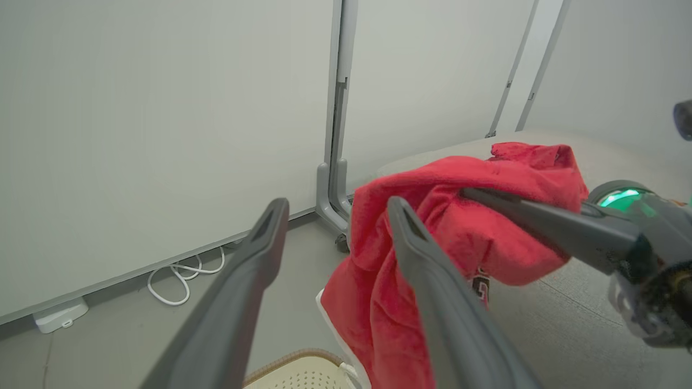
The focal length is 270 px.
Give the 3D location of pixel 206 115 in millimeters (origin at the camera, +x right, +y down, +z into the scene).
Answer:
(-310, -160, 577)

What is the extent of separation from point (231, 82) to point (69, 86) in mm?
274

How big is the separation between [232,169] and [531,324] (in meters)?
0.674

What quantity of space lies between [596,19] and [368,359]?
1.540 metres

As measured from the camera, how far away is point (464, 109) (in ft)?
4.069

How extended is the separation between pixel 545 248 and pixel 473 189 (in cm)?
4.4

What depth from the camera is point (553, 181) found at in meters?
0.132

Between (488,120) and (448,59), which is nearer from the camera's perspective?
(448,59)

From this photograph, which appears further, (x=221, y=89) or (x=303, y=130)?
(x=303, y=130)

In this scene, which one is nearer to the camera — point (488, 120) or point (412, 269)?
point (412, 269)

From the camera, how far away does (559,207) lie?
12.9cm

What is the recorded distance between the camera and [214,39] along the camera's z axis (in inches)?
20.59

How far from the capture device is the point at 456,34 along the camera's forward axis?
96.5cm

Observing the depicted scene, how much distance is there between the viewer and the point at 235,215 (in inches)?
28.98

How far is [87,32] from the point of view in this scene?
40.4cm

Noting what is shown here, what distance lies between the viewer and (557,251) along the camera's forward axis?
12.7cm

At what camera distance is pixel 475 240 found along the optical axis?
5.03 inches

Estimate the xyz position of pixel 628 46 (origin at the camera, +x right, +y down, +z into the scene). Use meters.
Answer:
(1.113, -0.560, 0.972)

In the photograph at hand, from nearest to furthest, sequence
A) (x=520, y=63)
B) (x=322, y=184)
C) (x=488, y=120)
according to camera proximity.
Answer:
(x=322, y=184)
(x=520, y=63)
(x=488, y=120)

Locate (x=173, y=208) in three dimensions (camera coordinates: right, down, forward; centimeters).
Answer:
(-41.3, 5.2, 61.8)

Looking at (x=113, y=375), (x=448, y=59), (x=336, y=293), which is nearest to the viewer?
(x=336, y=293)

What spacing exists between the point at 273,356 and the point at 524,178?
24.12 inches

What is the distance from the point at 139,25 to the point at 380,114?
67.8 centimetres
